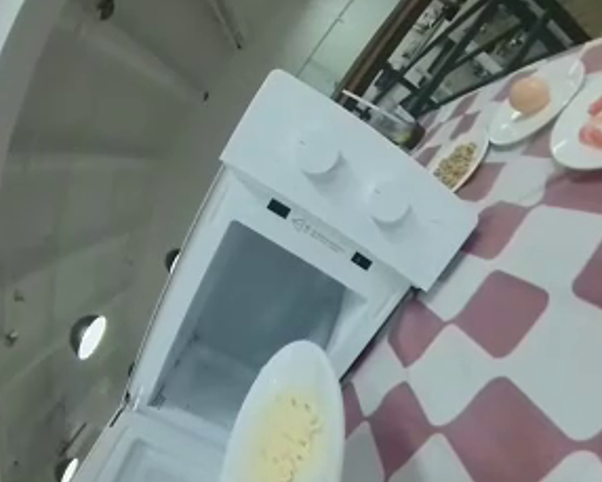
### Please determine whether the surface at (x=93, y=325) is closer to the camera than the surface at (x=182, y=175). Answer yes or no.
Yes

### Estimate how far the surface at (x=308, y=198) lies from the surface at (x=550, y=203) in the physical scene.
21.2 cm

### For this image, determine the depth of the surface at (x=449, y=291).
30.5 cm

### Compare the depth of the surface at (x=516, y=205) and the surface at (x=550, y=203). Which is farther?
The surface at (x=516, y=205)

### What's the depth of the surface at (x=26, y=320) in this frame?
268.8 cm

